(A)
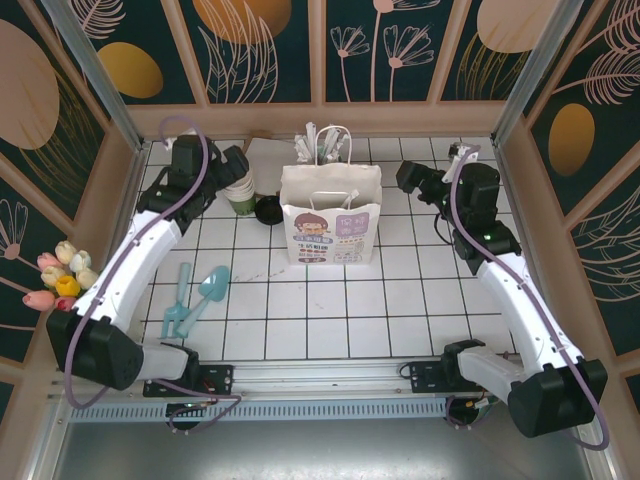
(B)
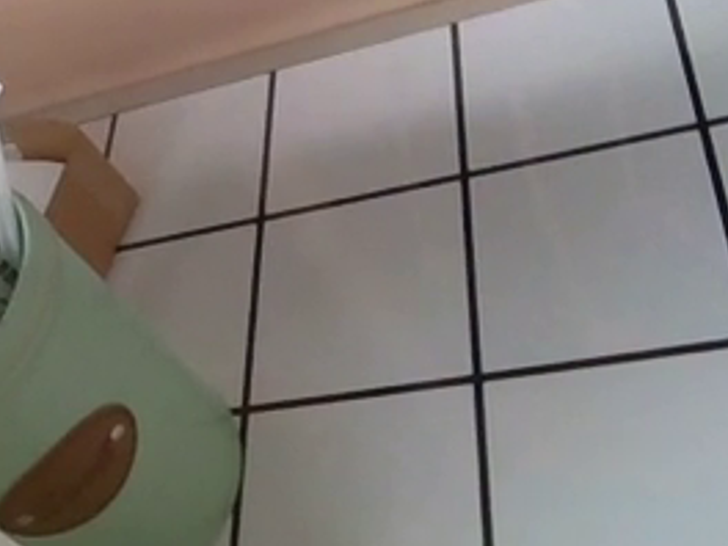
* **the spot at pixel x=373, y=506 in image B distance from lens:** 42.7 centimetres
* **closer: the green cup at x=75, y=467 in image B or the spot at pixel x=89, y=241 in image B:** The green cup at x=75, y=467 in image B
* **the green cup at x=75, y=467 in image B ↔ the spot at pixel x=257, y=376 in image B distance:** 12.2 centimetres
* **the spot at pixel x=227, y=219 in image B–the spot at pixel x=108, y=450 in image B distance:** 18.2 centimetres
